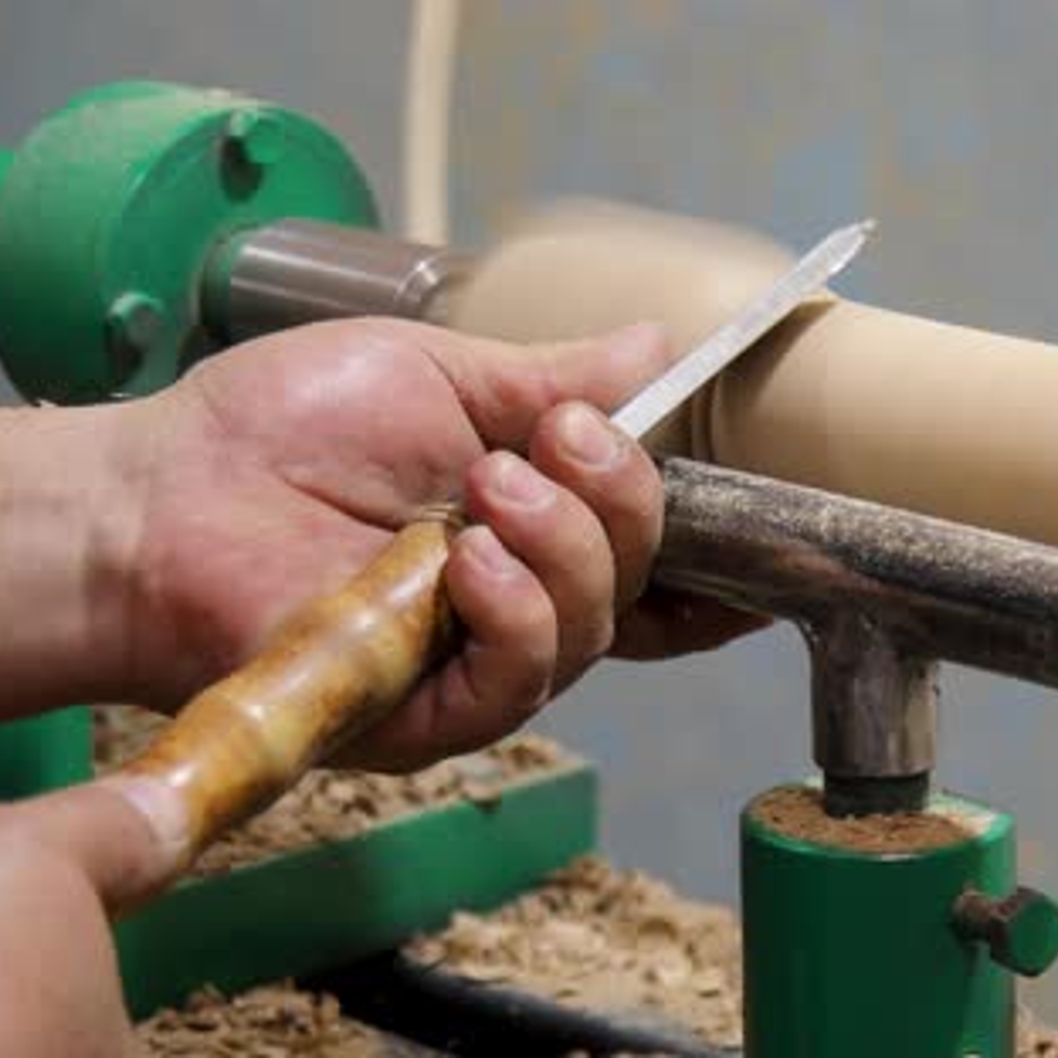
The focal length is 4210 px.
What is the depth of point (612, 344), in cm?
104.7
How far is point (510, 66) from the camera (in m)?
1.725
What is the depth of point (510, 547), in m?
0.965
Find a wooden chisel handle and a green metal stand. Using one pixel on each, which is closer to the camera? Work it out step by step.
Wooden chisel handle: at (310, 686), depth: about 87.5 cm
Green metal stand: at (354, 893), depth: about 126.2 cm
Comparison: 87.5 < 126.2
Closer to the camera: wooden chisel handle
